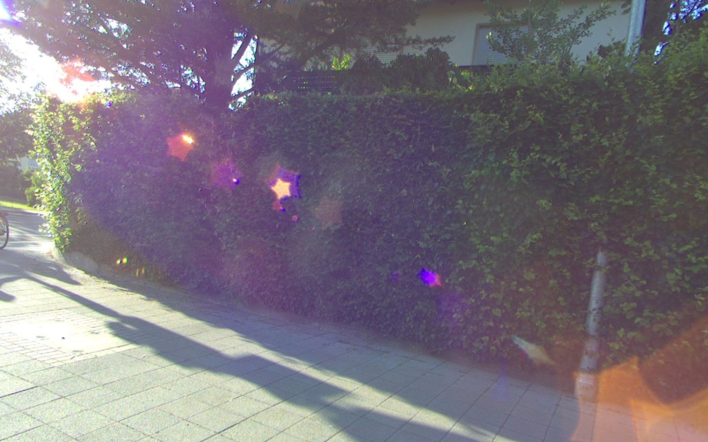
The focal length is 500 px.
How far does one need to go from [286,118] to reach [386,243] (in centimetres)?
203

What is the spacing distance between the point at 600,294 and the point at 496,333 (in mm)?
1065

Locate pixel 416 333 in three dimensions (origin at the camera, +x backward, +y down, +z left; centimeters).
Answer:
(-574, 124, -71)

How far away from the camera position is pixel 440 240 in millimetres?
5547

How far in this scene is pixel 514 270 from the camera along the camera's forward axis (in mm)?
5165

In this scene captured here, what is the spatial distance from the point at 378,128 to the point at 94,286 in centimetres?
491

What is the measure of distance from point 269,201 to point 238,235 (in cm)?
75

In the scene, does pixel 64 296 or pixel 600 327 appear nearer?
pixel 600 327

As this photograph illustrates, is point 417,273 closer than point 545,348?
No

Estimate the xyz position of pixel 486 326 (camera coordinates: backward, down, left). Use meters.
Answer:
(-5.26, 1.06, -1.37)

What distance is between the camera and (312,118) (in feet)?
20.5

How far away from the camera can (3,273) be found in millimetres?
7711

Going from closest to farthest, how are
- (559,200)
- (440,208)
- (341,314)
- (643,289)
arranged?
(643,289) → (559,200) → (440,208) → (341,314)

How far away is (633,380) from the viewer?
469 centimetres

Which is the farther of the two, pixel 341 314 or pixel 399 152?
pixel 341 314

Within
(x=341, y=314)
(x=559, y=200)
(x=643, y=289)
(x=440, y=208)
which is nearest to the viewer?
(x=643, y=289)

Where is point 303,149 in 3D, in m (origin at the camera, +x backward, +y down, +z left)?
(-6.29, -0.86, 0.64)

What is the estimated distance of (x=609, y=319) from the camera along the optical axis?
15.7 ft

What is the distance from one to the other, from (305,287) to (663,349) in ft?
12.7

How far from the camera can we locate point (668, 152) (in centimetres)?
454

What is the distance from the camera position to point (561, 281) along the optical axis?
502 centimetres

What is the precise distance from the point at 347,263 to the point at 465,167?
70.7 inches

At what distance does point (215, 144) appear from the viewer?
7.09 meters
